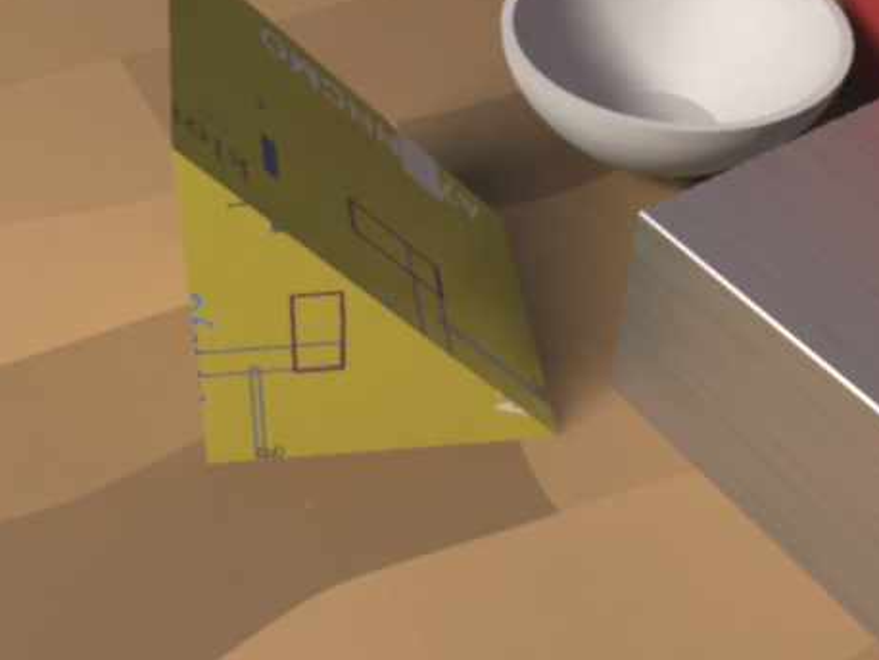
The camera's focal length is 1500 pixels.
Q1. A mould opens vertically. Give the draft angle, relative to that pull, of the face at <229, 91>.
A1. 41°

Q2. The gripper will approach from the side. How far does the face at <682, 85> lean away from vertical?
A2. 53°

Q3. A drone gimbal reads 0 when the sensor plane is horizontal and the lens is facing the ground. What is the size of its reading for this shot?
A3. 45°

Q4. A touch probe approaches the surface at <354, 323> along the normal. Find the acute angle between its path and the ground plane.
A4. 0°

